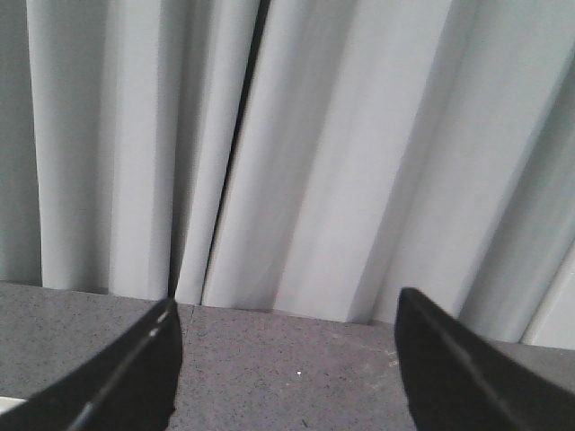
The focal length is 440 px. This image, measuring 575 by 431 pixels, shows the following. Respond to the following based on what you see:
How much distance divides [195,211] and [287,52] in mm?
247

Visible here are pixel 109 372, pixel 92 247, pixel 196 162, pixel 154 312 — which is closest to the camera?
pixel 109 372

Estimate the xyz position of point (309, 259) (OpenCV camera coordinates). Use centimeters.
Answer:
(3.9, 8.6, 69.5)

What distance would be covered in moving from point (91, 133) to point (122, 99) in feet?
0.266

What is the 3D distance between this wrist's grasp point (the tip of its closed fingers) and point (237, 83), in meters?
0.471

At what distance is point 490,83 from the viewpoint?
22.81 inches

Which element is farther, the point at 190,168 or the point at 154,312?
the point at 190,168

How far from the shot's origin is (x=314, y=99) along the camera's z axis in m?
0.588

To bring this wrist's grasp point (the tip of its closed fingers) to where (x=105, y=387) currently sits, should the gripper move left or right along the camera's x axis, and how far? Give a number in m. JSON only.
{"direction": "left", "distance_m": 0.032}

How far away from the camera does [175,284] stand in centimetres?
69.3

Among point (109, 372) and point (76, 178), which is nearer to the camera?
point (109, 372)

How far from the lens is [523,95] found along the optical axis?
0.572 metres

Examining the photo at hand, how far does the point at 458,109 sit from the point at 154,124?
40.3 cm

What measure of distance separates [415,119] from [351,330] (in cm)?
34.2

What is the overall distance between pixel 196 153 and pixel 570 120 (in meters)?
0.507

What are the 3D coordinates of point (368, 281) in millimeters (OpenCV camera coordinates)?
(133, 121, 699)

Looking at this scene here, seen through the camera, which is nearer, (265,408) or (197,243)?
(265,408)

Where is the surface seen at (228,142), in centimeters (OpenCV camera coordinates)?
(-7.4, -8.2, 58.0)

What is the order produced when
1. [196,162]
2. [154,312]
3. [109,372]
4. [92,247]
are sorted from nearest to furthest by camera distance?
[109,372] < [154,312] < [196,162] < [92,247]

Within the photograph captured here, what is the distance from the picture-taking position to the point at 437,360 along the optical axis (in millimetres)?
87

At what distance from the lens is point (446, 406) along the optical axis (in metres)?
0.084

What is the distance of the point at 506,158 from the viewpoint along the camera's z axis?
0.607 m

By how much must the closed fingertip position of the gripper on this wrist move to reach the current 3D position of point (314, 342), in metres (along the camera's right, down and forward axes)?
(0.041, 0.174, 0.549)

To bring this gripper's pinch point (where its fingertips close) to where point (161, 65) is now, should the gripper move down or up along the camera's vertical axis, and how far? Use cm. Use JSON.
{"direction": "up", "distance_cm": 19.5}

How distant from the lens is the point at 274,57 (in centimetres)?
53.2

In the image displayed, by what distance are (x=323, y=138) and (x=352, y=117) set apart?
0.050 metres

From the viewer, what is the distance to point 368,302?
73.4 cm
